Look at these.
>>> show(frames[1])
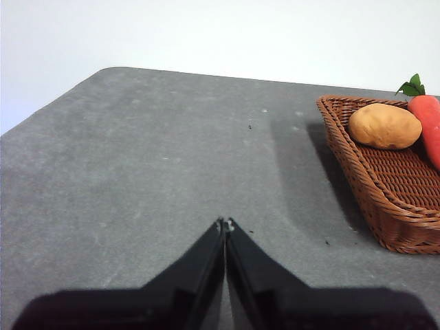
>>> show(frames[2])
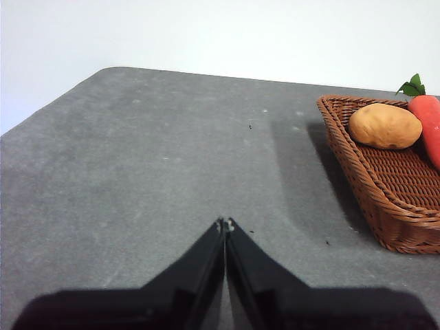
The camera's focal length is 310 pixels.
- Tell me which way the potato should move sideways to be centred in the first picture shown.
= left
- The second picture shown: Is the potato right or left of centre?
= right
